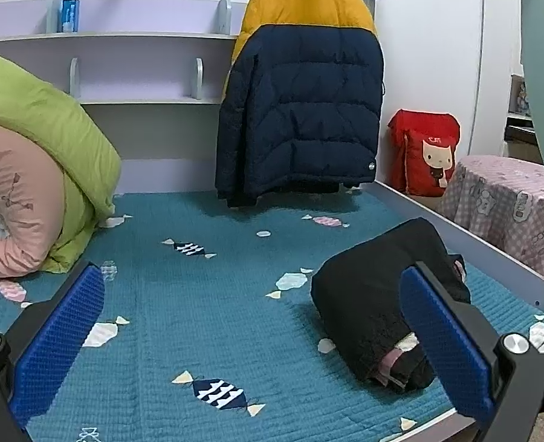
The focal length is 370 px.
Next: the folded black garment @ (376,303) or the teal bed cover @ (188,312), which is closer to the camera?
Answer:
folded black garment
So how far away from us is the point at (216,202) in this picture? (Unit: cm) Just the number.
Answer:
142
Tell me the distance between the camera and the point at (267,211). (Unit: cm) Just the number.
Answer:
138
Looking at this photo, what's the depth of the point at (138,244)? (Unit: cm) Just the number.
Answer:
107
